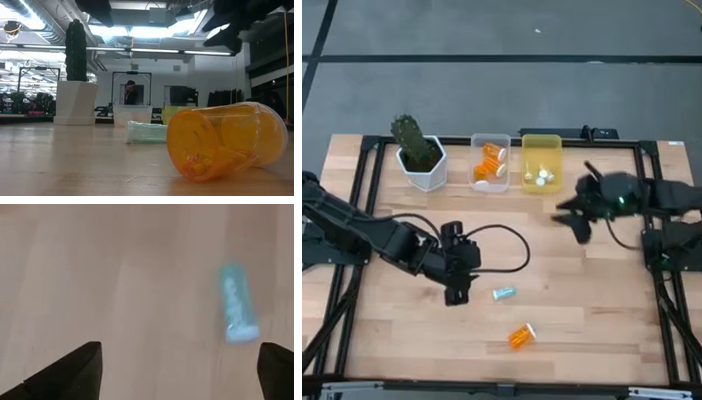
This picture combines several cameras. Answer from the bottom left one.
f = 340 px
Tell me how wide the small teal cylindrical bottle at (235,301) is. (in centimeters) 2.4 centimeters
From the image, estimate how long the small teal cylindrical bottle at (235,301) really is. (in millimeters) 73 millimeters
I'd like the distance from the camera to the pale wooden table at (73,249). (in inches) 13.1 inches
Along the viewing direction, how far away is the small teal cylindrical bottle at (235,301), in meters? 0.287 meters
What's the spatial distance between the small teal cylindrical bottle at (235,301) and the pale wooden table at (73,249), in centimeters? 16.2 centimeters
